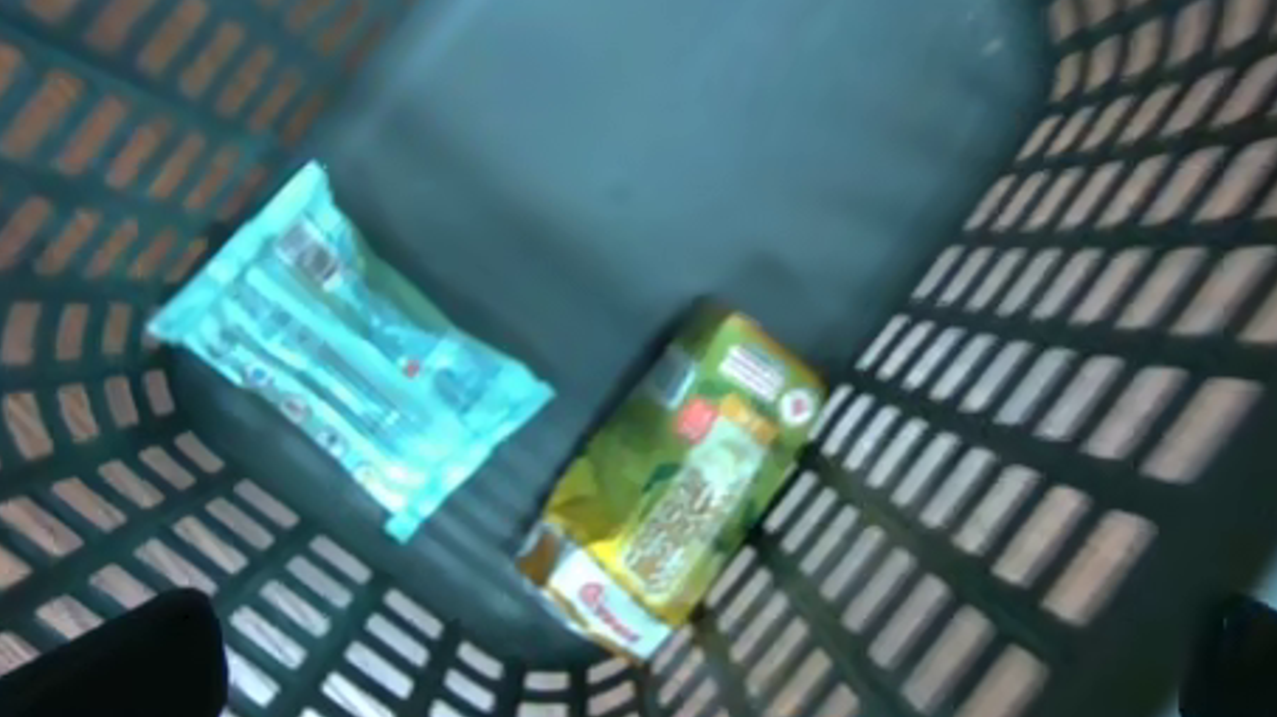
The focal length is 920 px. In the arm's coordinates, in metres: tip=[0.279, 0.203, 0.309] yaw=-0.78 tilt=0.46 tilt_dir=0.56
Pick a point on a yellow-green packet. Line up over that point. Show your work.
Yellow-green packet: pixel (670, 485)
Spot straight below the gripper: (607, 390)
Gap right in the picture ≈ 0.022 m
Gap up in the picture ≈ -0.031 m
Picture right, in the arm's axes = (cos(yaw), sin(yaw)) = (cos(-0.78), sin(-0.78)) = (0.711, -0.703)
Picture up, in the arm's axes = (-sin(yaw), cos(yaw)) = (0.703, 0.711)
Move = gap right · picture right + gap up · picture up = 0.022 · (0.711, -0.703) + (-0.031) · (0.703, 0.711) = (-0.006, -0.038) m
New position = tip + move = (0.279, 0.203) + (-0.006, -0.038) = (0.273, 0.165) m
Distance to move = √((-0.006)² + (-0.038)²) = 0.038 m
Lined up before moving (within 0.02 m)? 0.038 ≥ 0.02, so no
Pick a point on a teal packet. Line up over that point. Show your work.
Teal packet: pixel (350, 383)
Spot straight below the gripper: (607, 390)
Gap right in the picture ≈ -0.100 m
Gap up in the picture ≈ 0.004 m
Picture right, in the arm's axes = (cos(yaw), sin(yaw)) = (cos(-0.78), sin(-0.78)) = (0.711, -0.703)
Picture up, in the arm's axes = (-sin(yaw), cos(yaw)) = (0.703, 0.711)
Move = gap right · picture right + gap up · picture up = -0.100 · (0.711, -0.703) + 0.004 · (0.703, 0.711) = (-0.068, 0.073) m
New position = tip + move = (0.279, 0.203) + (-0.068, 0.073) = (0.211, 0.276) m
Distance to move = √((-0.068)² + 0.073²) = 0.100 m
Lined up before moving (within 0.02 m)? 0.100 ≥ 0.02, so no
